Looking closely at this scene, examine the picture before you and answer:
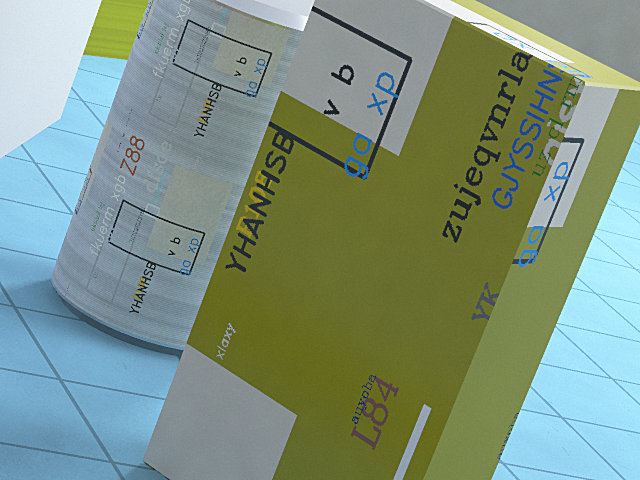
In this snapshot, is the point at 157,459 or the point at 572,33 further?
the point at 572,33

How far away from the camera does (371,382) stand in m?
0.650

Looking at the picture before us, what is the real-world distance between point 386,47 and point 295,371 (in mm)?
94

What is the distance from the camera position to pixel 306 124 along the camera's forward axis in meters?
0.662

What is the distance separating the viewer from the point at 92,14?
100.3cm

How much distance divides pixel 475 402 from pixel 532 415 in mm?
235

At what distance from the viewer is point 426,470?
25.18 inches

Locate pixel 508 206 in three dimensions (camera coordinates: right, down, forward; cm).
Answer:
(4.9, -0.9, 62.4)

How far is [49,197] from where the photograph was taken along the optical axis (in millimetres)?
911

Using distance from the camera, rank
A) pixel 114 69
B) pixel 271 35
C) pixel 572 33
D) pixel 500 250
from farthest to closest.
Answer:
pixel 572 33
pixel 114 69
pixel 271 35
pixel 500 250

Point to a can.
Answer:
(174, 164)

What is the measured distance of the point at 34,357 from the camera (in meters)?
0.747

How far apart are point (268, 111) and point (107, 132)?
58mm

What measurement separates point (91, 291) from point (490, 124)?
0.673 ft

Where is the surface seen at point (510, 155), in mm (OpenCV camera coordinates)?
(50, -22, 624)

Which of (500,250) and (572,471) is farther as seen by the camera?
(572,471)

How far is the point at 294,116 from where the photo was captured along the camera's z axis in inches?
26.17

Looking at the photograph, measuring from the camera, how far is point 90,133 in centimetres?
102.0
